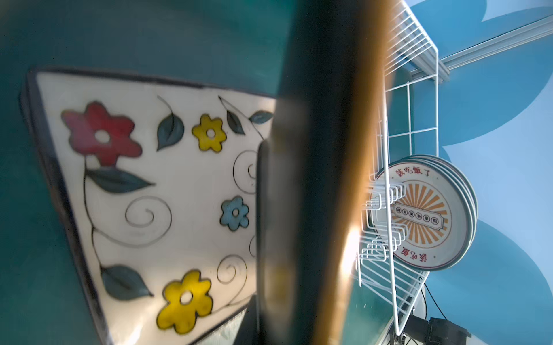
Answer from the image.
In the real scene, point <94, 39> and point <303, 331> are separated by 0.224 metres, point to point.
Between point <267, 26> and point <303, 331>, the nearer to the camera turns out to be point <303, 331>.
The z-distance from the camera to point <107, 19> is 0.151 metres.
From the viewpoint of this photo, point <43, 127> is 0.125 metres away.
